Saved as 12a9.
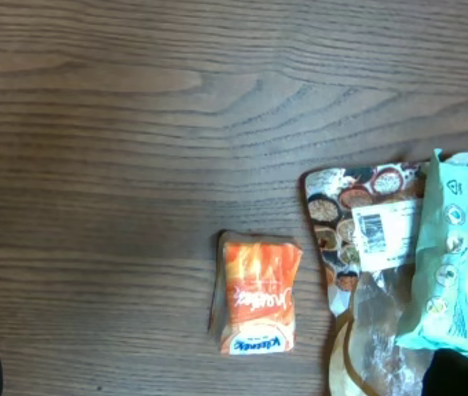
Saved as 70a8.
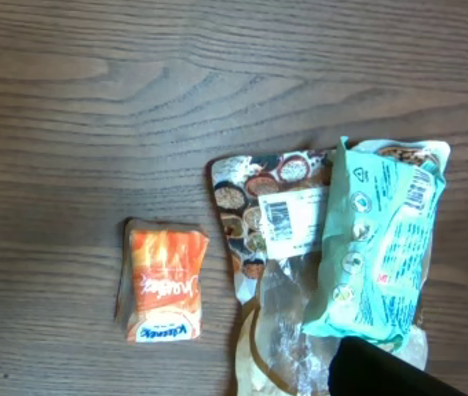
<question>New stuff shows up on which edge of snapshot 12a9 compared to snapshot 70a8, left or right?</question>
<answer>left</answer>
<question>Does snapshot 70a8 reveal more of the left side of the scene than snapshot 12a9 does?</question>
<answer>no</answer>
